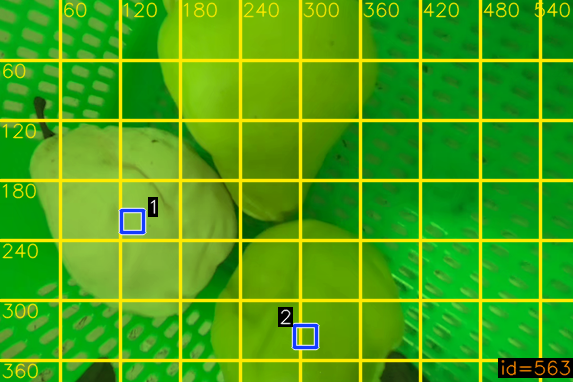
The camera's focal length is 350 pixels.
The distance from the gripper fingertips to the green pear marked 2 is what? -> 0.022 m
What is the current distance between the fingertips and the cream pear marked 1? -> 0.060 m
